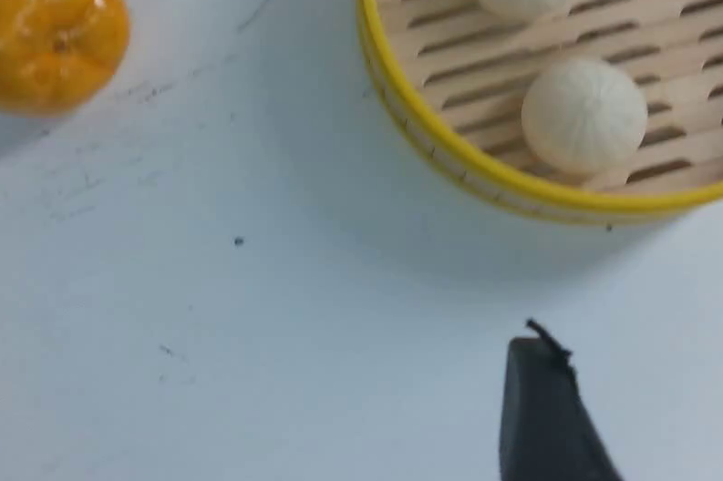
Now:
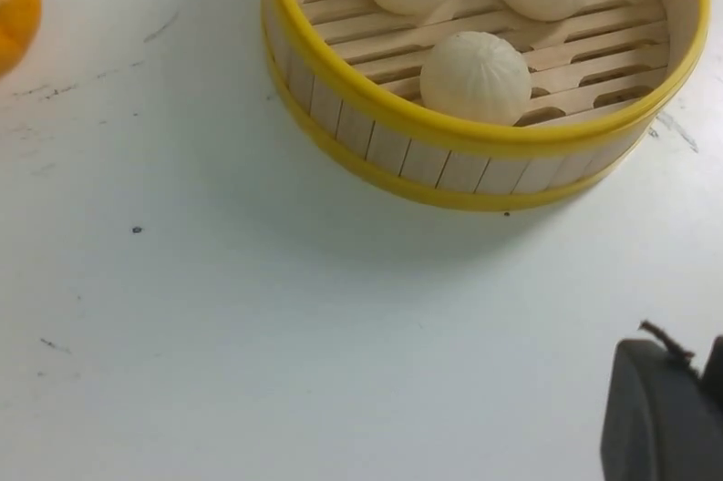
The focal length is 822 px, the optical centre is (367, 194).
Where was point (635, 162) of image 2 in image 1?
out of view
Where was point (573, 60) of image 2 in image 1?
[706, 65]
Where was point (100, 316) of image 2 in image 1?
[210, 333]
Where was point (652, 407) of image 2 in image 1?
on the gripper
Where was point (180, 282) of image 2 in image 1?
[280, 300]
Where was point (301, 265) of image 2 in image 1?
[394, 283]
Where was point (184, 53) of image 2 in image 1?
[278, 39]
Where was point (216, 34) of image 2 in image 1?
[311, 13]
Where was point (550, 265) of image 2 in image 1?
[649, 285]
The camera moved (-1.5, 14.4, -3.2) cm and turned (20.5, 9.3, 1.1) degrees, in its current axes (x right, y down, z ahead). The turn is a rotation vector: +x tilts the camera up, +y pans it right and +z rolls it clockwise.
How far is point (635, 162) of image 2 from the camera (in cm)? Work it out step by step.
Match in image 1: out of view, so can't triangulate
Depth by eye ≈ 43.8 cm
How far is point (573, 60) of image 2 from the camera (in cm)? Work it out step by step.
Match in image 1: (706, 65)
Lens distortion: small
Corrected for the turn = (706, 65) rotated by (-20.5, -9.3, -1.1) degrees = (560, 357)
Disparity in y = 357 - 60 = 297 px
Pixels from centre = 357 - 194 = 163 px
Depth = (focal length · move down - pixels from centre · move ahead) / disparity = (822 · 14.4 - 163 · (-3.2)) / 297 = (11836.8 - (-521.6)) / 297 = 12358.4 / 297 = 41.6 cm
